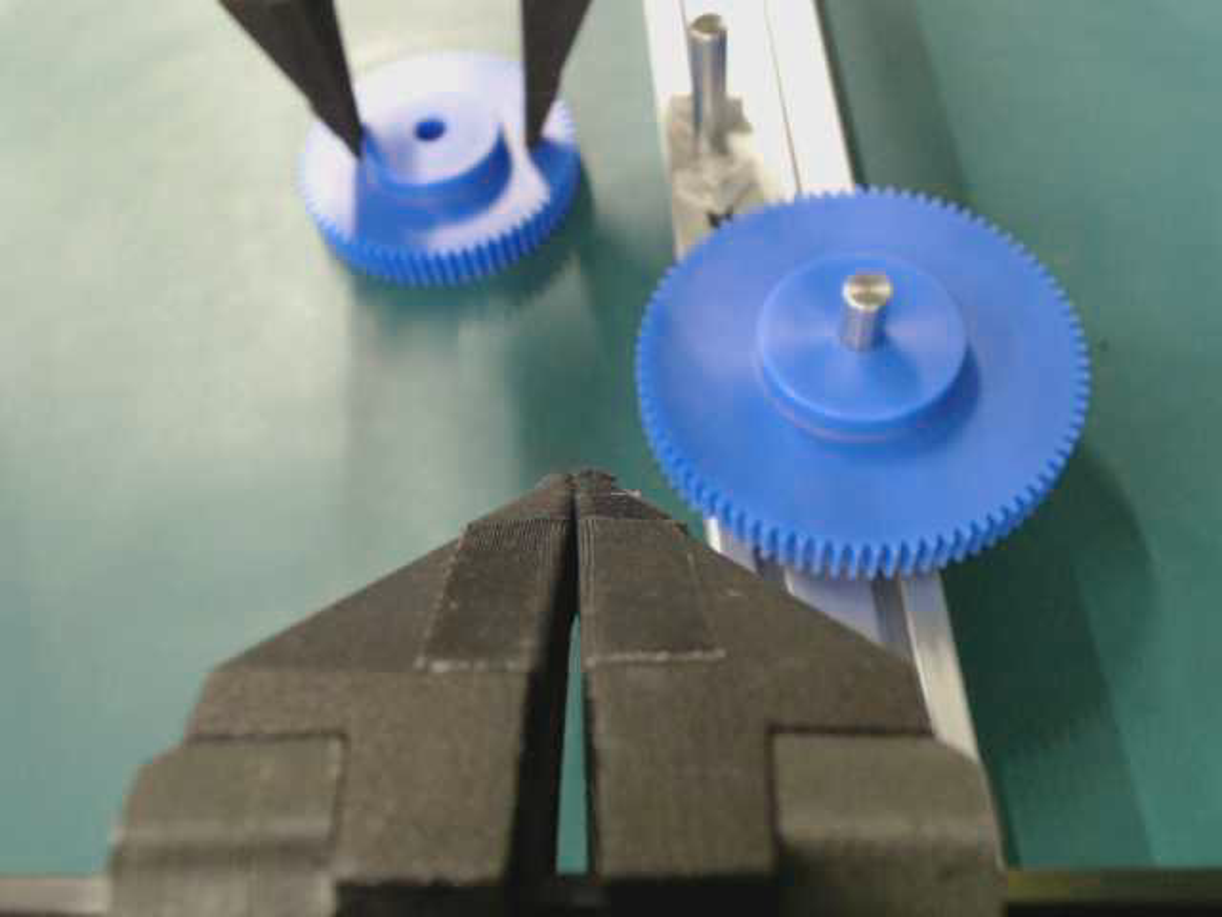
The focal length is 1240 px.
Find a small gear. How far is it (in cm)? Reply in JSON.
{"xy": [447, 199], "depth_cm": 42.0}
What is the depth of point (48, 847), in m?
0.341
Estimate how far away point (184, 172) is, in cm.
46.5
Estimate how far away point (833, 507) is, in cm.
31.6
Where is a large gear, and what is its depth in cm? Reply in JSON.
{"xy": [888, 459], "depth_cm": 32.0}
